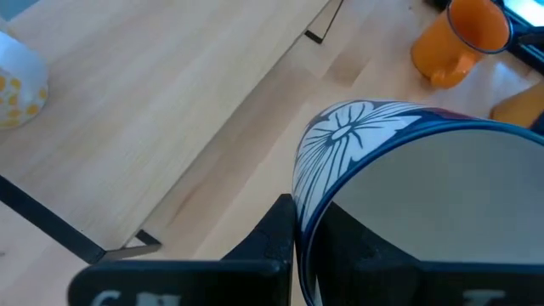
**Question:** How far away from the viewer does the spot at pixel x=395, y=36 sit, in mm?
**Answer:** 508 millimeters

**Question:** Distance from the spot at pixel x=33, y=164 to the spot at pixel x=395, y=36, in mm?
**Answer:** 556 millimeters

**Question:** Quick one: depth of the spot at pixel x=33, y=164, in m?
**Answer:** 0.201 meters

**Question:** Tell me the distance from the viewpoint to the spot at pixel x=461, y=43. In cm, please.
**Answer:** 40.9 centimeters

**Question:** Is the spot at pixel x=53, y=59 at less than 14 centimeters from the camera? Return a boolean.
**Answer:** false

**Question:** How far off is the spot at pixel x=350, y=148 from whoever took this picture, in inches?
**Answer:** 3.5 inches

